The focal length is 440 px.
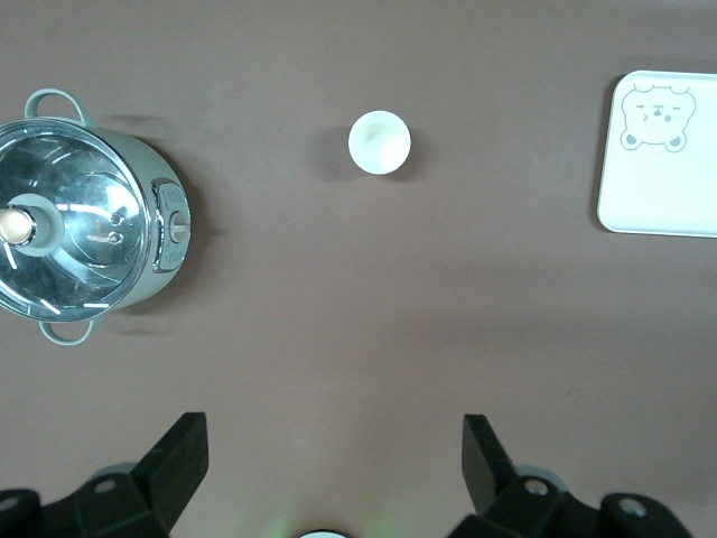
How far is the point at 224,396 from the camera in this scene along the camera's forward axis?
26.93 inches

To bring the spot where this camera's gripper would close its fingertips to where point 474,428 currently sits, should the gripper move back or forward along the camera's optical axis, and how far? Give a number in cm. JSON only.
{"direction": "back", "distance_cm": 2.6}

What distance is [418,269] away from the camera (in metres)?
0.647

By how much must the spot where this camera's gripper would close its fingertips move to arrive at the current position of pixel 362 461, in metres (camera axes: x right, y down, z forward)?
(0.011, 0.239, 0.532)

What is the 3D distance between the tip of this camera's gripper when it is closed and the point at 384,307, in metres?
0.495

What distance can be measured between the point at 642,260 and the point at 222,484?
29.32 inches

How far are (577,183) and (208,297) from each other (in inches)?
22.45

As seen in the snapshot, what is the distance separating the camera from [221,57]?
0.606 meters

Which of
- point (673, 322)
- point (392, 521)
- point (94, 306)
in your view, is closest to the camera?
point (94, 306)

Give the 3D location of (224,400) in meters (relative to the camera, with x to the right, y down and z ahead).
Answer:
(-0.218, 0.201, 0.685)

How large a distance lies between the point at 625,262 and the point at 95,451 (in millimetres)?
883

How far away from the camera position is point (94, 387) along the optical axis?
0.686 m

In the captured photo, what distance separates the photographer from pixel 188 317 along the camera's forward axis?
665mm

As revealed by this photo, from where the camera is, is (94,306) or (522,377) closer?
(94,306)

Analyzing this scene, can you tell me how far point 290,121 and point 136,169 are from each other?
21.8cm

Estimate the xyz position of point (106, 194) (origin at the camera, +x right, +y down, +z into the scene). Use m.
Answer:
(-0.337, -0.105, 0.569)

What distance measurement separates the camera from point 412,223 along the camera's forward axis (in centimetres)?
63.7

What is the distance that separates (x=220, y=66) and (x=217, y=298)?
0.334 metres

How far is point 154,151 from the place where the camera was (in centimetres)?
59.3

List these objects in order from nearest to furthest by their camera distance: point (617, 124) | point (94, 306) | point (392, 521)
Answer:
point (94, 306) → point (617, 124) → point (392, 521)

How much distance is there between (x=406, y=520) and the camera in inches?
28.00

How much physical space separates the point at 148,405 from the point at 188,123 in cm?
44.0

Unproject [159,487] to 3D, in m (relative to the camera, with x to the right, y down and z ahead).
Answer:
(-0.056, 0.059, 0.118)

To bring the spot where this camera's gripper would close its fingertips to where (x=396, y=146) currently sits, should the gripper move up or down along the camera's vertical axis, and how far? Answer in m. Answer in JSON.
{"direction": "up", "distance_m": 0.224}

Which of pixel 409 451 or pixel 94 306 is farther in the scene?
pixel 409 451

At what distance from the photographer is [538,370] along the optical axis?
668mm
